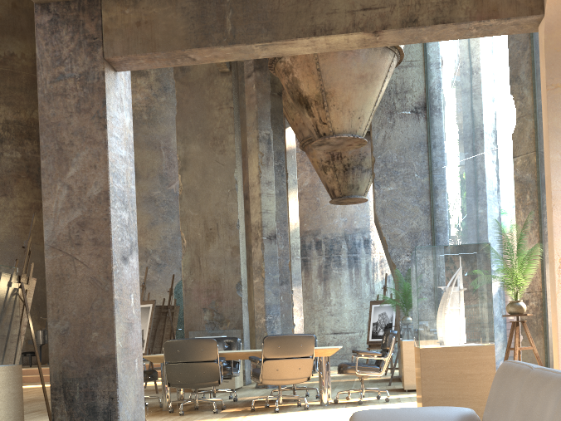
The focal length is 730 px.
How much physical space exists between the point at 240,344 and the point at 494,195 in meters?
18.1

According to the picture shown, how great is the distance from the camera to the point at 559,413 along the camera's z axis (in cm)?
193

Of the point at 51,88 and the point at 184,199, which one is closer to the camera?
the point at 51,88

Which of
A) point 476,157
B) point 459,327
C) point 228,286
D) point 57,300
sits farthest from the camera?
point 459,327

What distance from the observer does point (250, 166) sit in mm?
12703

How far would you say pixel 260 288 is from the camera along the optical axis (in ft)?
40.1

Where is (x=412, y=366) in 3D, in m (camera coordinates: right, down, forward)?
(1.87, 2.18, 10.09)

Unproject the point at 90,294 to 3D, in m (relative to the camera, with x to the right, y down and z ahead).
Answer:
(-1.64, 0.72, 6.25)

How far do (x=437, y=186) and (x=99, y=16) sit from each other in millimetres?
19660

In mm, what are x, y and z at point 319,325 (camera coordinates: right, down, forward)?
(1053, 3052, 19231)

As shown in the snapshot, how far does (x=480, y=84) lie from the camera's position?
28.0 meters

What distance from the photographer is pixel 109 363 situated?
6.13 metres

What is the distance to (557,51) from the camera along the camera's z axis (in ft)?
20.2

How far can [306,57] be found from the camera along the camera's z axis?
10582 millimetres

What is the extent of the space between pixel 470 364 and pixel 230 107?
8.85 metres

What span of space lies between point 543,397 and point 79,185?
5.01 m

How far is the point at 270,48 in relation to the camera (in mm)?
6528

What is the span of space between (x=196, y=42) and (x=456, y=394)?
3.65 metres

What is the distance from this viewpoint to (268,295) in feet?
40.0

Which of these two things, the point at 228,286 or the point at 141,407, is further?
the point at 228,286

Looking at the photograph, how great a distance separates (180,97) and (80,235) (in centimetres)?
783

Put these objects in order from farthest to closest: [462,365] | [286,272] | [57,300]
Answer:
1. [286,272]
2. [57,300]
3. [462,365]

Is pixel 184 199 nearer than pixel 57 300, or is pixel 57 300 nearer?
pixel 57 300
